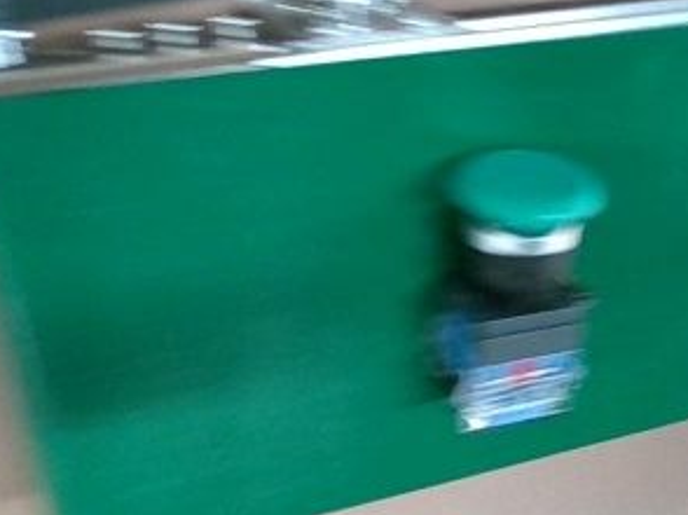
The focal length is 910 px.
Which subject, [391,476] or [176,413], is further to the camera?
[391,476]

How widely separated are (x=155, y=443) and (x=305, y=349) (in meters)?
0.051

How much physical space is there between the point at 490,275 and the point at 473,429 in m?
0.061

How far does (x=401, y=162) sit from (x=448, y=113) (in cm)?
1.8

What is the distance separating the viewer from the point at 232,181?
0.238 meters

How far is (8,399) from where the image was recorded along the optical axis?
0.328 meters

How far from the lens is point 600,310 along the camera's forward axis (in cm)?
28.8

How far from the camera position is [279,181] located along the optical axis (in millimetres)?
242

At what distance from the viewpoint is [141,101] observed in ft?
0.733

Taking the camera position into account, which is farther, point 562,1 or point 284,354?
point 562,1

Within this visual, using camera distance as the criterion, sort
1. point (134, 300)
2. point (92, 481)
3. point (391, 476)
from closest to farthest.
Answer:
point (134, 300), point (92, 481), point (391, 476)

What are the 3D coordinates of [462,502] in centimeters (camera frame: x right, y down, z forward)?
(5.4, 11.1, 41.3)

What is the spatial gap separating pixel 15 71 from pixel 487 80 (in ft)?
0.393

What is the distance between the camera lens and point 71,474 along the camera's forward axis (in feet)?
0.873

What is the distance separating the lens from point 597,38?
0.247 metres

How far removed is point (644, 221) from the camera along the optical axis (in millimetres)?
278

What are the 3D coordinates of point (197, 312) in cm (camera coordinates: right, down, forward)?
(-4.0, 1.5, 25.3)

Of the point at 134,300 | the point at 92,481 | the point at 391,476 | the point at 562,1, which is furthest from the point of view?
the point at 562,1

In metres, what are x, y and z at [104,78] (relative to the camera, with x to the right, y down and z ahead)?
(-0.057, -0.043, 0.219)

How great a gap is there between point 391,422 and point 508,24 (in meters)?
0.126

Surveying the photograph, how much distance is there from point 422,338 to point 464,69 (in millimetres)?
83

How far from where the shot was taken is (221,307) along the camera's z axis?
25.4cm

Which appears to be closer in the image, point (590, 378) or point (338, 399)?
point (338, 399)
